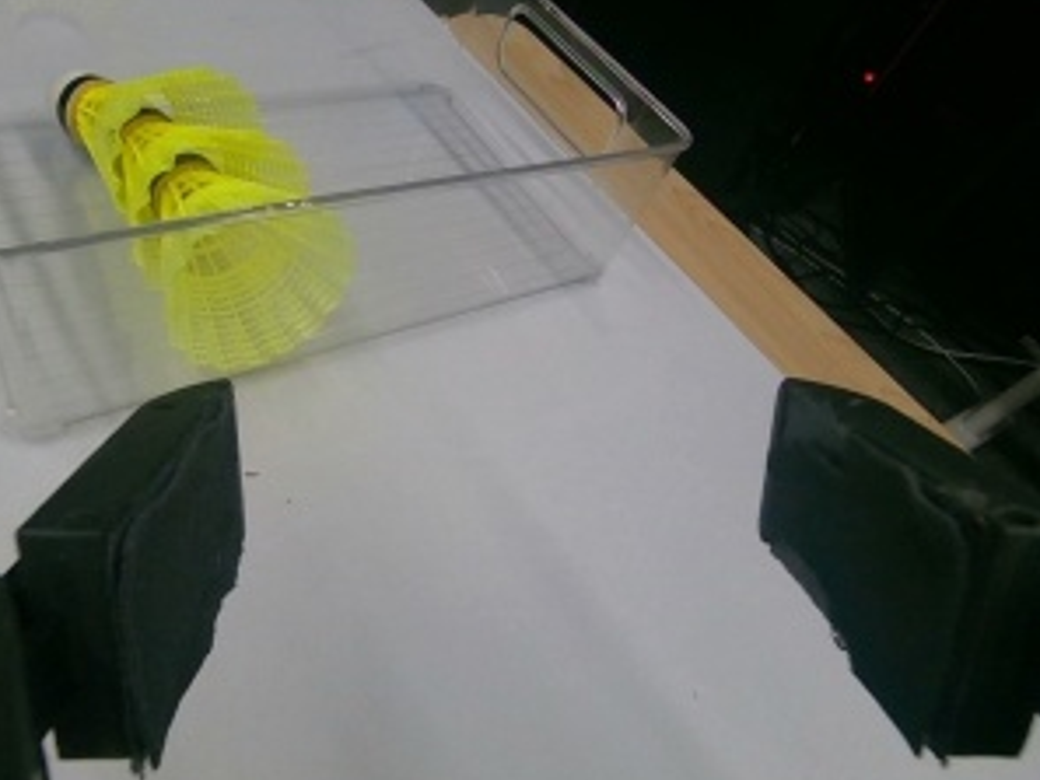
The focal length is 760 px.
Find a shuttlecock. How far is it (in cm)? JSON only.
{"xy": [253, 271], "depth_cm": 21.9}
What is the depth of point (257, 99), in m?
0.364
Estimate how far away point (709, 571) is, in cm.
26.9
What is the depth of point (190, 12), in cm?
39.5
